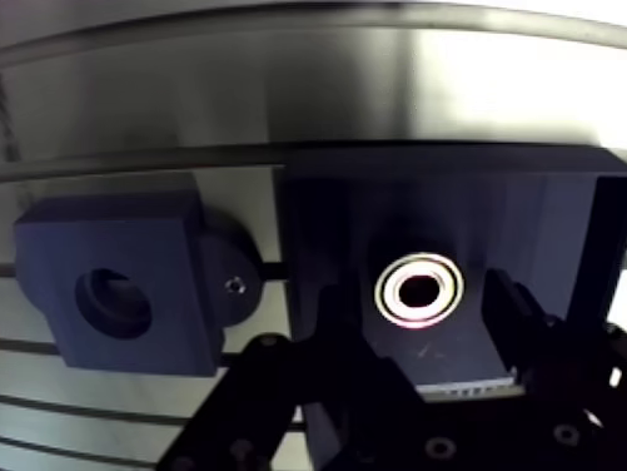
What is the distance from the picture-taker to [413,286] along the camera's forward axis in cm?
18.1

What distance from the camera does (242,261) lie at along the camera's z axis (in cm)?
18.4

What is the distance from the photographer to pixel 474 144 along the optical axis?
0.545 ft

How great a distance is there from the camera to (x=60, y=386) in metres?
0.241

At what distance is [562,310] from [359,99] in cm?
13.0

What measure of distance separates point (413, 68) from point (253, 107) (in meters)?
0.057

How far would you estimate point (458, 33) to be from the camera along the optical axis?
14.8 centimetres

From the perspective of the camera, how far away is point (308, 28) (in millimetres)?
151

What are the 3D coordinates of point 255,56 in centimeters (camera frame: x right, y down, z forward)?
(-2.0, -6.1, 15.6)

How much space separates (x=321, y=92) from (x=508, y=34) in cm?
7.0

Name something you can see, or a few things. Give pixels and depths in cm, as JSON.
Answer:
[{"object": "bearing", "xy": [421, 288], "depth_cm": 18.1}]

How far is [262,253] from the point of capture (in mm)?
193

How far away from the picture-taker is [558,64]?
150 mm

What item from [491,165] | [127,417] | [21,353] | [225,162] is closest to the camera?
[491,165]

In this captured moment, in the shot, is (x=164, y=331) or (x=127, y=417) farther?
(x=127, y=417)

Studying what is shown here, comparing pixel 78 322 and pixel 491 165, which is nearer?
pixel 491 165

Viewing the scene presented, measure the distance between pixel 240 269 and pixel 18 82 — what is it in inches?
4.75

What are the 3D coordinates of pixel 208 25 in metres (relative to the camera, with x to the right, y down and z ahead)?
(-0.038, -0.074, 0.155)
